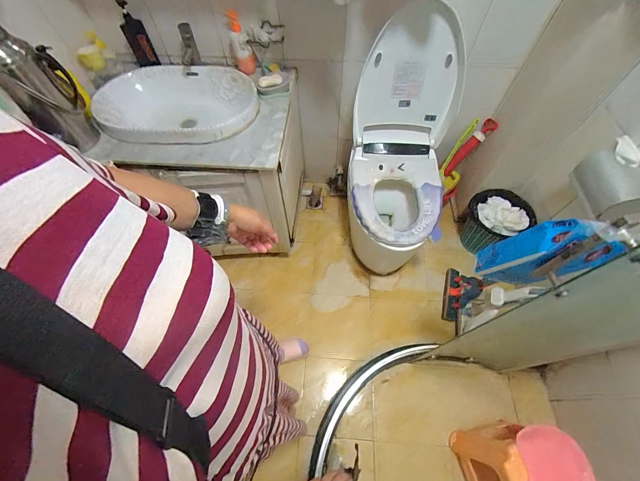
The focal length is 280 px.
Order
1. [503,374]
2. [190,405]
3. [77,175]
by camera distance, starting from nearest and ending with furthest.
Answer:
[77,175], [190,405], [503,374]

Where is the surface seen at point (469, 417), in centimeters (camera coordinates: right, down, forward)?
(62.5, 73.6, 118.9)

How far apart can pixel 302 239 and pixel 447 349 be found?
891 millimetres

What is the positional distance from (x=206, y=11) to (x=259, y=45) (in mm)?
230

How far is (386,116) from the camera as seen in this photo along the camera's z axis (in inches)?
50.88

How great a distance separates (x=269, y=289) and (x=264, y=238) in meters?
0.899

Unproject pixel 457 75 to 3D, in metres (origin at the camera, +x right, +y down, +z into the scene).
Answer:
(0.524, -0.629, 1.086)

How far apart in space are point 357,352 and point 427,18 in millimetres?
1314

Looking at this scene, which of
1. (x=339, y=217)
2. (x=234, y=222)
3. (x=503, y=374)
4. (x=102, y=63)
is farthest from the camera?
(x=339, y=217)

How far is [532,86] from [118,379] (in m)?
1.647

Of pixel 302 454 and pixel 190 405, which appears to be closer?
pixel 190 405

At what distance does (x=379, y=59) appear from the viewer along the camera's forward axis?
3.562ft

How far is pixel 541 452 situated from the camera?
0.881 meters

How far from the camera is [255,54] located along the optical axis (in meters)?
1.173

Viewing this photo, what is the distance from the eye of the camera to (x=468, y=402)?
3.995ft

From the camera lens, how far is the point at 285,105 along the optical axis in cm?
113.0

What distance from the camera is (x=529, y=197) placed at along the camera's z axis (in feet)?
4.692

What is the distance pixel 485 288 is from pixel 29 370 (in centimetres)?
145.5

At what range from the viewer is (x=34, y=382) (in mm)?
164

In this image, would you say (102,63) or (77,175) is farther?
(102,63)

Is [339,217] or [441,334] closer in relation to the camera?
[441,334]

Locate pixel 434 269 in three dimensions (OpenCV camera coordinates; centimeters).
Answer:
(62.5, 15.5, 155.3)

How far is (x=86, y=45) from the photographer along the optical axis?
106.6 centimetres
